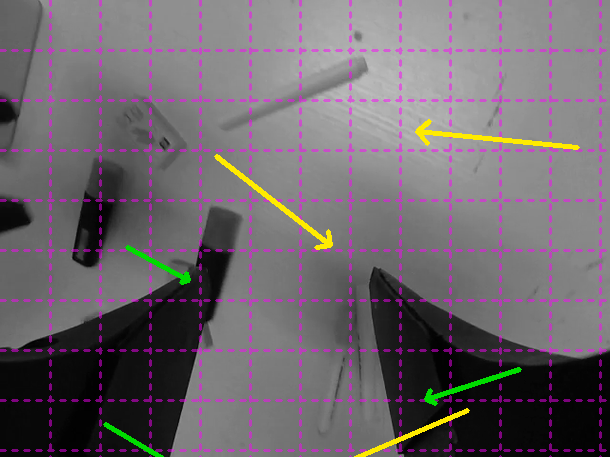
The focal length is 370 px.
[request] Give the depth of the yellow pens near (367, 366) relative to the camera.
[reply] 12.4 in
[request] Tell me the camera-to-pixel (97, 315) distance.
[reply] 14.9 in
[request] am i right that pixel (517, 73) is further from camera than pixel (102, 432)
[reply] Yes
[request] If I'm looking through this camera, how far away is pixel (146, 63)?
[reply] 12.2 in
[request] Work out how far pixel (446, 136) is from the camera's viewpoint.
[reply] 10.6 in
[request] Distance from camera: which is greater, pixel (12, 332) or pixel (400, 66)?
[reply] Pixel (12, 332)
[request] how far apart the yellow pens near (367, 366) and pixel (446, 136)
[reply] 7.7 in
